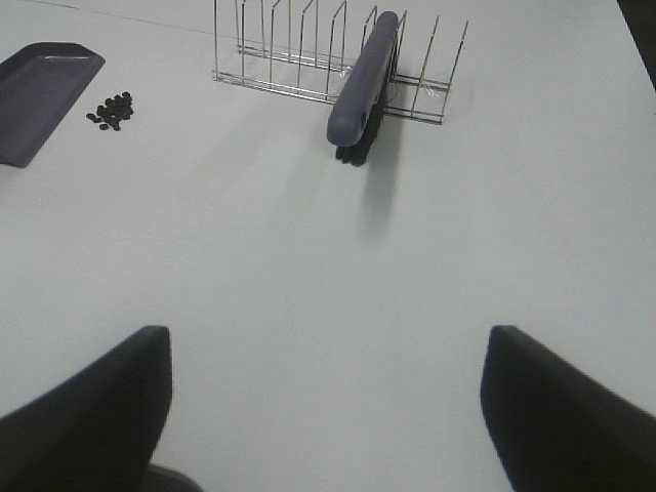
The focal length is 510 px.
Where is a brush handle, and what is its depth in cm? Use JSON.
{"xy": [346, 122], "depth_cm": 39.2}
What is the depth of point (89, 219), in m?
0.482
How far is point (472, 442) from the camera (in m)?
0.367
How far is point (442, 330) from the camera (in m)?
0.428
